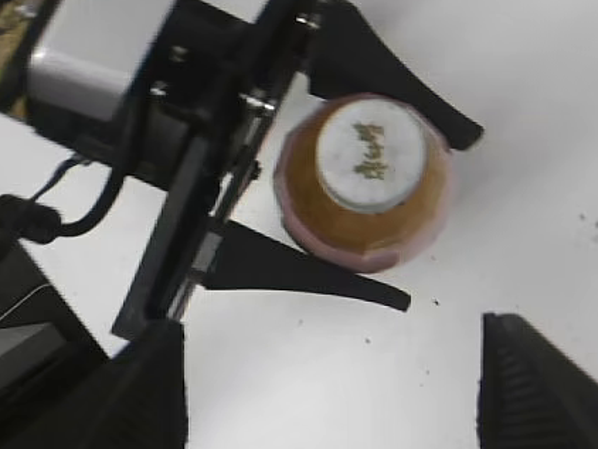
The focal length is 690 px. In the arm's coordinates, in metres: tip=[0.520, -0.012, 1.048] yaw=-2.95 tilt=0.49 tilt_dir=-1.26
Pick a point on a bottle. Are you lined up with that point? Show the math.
Bottle: at (366, 182)
Going straight down, the gripper lands at: (356, 298)
Offset right in the image ≈ 0.006 m
Offset up in the image ≈ 0.040 m
Image right, in the arm's axes = (cos(yaw), sin(yaw)) = (cos(-2.95), sin(-2.95)) = (-0.982, -0.190)
Image up, in the arm's axes = (-sin(yaw), cos(yaw)) = (0.190, -0.982)
Move = offset right × image right + offset up × image up = 0.006 × (-0.982, -0.190) + 0.040 × (0.190, -0.982) = (0.002, -0.040) m
Target = tip + move = (0.520, -0.012) + (0.002, -0.040) = (0.522, -0.052) m
Distance to move = √(0.002² + (-0.040)²) = 0.040 m
Lined up (within 0.02 m)? 0.040 ≥ 0.02, so no
